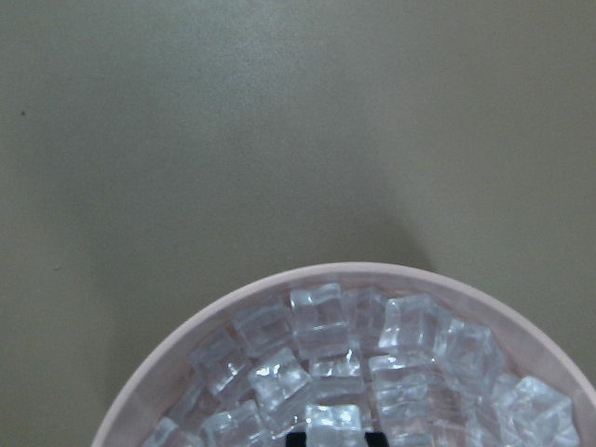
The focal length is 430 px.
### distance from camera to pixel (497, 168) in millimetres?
About 258 millimeters

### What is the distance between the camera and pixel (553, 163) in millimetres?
About 259 millimeters

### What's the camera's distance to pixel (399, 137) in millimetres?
About 259 millimeters

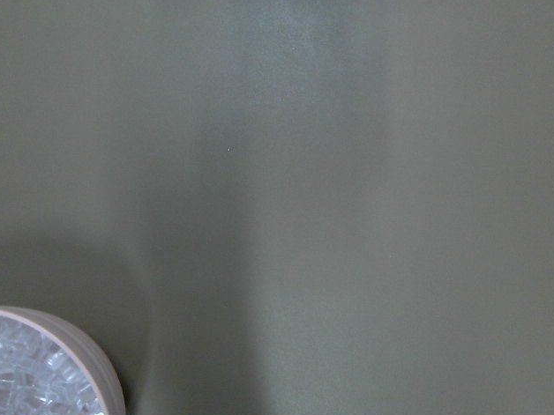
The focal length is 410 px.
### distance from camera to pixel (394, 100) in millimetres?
About 371 millimeters

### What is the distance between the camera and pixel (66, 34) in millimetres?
About 378 millimeters

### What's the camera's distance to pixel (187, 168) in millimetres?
About 372 millimeters

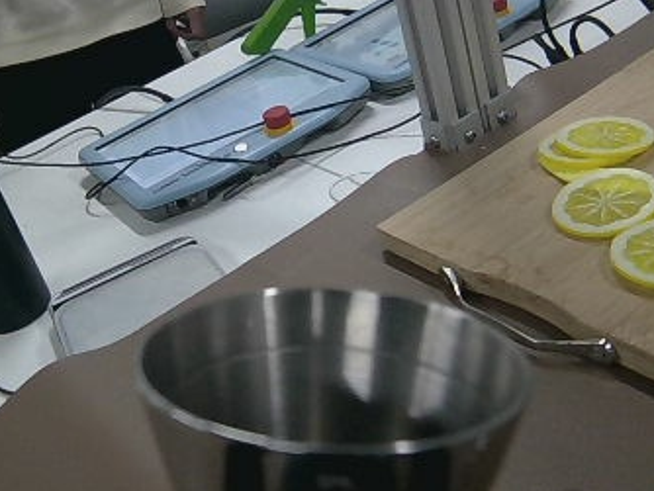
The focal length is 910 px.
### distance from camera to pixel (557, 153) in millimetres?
About 587 millimeters

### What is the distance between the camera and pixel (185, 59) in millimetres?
About 1570 millimeters

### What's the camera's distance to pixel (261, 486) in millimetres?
About 194 millimeters

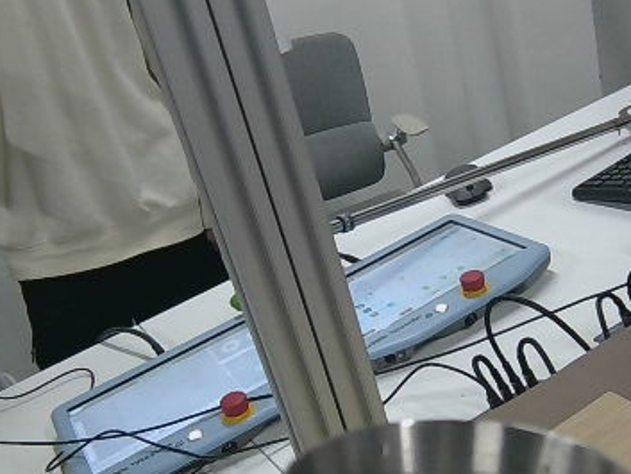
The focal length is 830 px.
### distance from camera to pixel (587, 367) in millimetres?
About 648 millimeters

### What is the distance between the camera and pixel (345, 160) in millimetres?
About 2237 millimeters

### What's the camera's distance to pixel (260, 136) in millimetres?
About 463 millimeters

